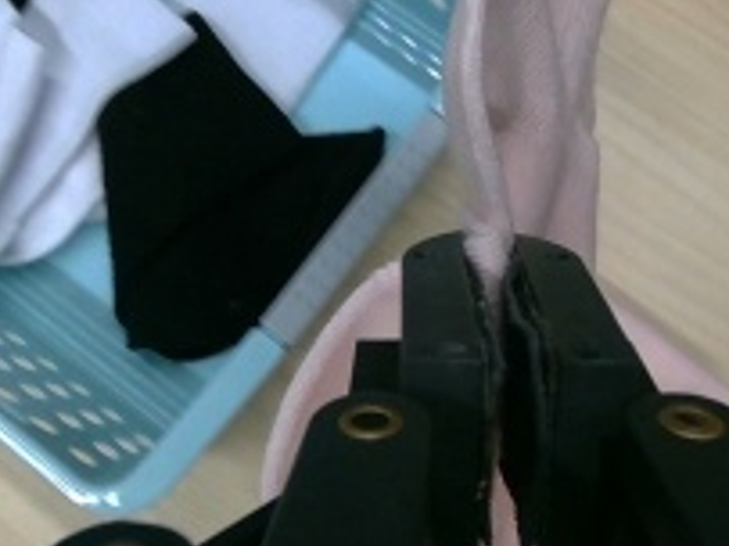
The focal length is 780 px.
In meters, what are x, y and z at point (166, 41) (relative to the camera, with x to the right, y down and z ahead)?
(-0.073, -0.086, 0.293)

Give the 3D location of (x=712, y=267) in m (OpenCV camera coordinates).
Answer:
(0.135, -0.002, 0.293)

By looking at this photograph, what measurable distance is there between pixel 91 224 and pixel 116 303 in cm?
3.7

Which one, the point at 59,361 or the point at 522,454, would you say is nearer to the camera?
the point at 522,454

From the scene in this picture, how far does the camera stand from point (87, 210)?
299 mm

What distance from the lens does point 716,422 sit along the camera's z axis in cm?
6.9

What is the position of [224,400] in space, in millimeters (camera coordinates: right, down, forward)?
(-37, 34, 216)

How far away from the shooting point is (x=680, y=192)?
0.299m

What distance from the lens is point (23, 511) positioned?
0.297 metres

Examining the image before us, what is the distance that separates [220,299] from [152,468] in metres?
0.085

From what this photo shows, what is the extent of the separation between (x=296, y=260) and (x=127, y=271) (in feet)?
0.203

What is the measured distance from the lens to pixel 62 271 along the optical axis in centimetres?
30.7

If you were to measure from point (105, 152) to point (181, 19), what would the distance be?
0.057 metres

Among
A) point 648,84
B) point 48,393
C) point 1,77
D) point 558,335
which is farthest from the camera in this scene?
point 648,84

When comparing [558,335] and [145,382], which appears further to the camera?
[145,382]

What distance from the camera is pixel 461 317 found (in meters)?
0.086

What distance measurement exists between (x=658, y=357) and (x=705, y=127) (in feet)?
0.312

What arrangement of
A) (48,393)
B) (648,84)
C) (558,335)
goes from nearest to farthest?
(558,335) → (48,393) → (648,84)

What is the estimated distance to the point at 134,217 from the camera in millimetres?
289

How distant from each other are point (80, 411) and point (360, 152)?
13.1 cm

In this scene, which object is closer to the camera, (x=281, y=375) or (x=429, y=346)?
(x=429, y=346)

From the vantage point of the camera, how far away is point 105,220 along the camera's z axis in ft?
1.009

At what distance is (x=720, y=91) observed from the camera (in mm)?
304
